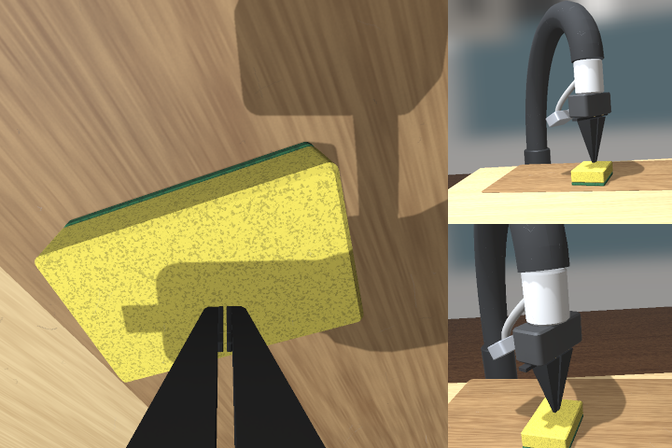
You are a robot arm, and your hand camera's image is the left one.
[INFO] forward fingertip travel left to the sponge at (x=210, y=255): 6 mm
